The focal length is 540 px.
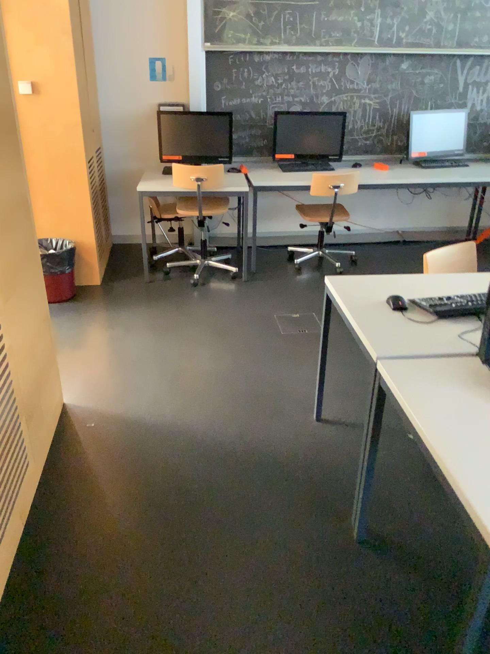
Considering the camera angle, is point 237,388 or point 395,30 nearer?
point 237,388

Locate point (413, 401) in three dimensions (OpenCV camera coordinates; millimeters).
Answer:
(454, 217, 1450)

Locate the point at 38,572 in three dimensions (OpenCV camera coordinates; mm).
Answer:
(-684, 839, 1802)

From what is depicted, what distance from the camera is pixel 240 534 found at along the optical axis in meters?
1.96

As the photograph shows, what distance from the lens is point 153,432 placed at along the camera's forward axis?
8.18 feet

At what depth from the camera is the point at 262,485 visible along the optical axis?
2189mm

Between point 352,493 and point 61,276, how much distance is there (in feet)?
8.33

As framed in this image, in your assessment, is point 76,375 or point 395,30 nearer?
point 76,375

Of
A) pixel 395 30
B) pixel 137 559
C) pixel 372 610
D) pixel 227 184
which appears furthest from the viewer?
pixel 395 30

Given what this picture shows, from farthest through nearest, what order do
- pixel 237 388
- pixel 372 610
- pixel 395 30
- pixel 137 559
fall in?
pixel 395 30, pixel 237 388, pixel 137 559, pixel 372 610

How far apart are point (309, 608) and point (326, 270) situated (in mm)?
3147

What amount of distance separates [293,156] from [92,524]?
3.46m

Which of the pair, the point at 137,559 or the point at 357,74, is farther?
the point at 357,74

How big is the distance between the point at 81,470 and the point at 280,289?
89.8 inches

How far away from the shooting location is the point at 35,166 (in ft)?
12.2

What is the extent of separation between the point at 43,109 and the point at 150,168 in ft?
4.64

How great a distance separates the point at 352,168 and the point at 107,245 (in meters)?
2.11

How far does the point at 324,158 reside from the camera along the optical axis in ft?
14.9

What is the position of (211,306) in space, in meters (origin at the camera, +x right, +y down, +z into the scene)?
(-0.23, -0.09, 3.80)

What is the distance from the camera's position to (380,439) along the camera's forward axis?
97.2 inches

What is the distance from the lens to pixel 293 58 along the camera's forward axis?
4.49m

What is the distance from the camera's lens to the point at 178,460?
2.32 meters

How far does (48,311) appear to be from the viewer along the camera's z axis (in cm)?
364
